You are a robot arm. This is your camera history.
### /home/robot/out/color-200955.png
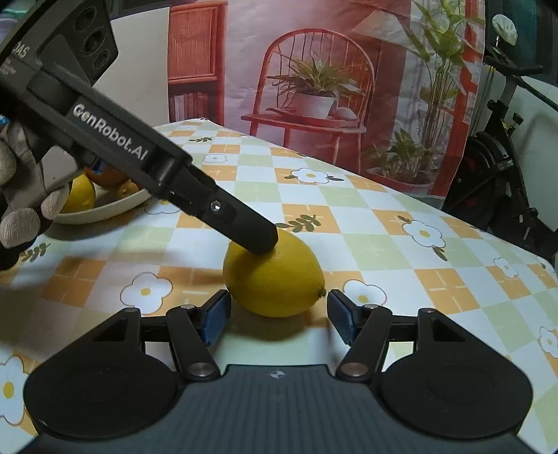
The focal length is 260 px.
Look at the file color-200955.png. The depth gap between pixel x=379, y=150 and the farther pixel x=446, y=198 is 17 cm.
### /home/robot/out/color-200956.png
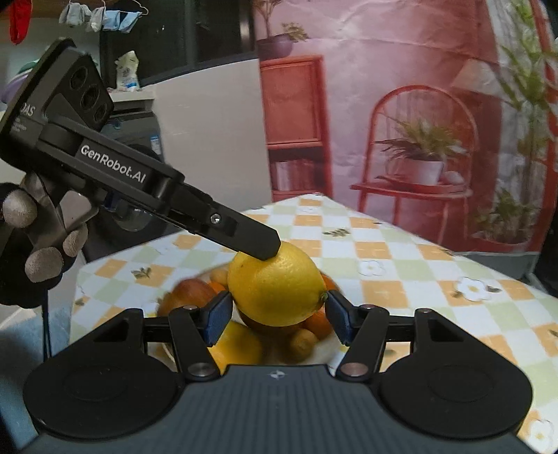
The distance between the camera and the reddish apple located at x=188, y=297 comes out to 22 cm.
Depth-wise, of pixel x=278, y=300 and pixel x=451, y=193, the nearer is pixel x=278, y=300.
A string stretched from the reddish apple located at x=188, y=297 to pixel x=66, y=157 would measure 16 cm.
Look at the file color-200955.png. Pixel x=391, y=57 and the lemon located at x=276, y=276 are 96 cm apart.
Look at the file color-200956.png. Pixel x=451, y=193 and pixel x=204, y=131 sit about 110 cm from each other.
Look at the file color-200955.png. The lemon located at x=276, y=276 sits 13 cm from the camera.
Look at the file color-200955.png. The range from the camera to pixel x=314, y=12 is 63 cm.
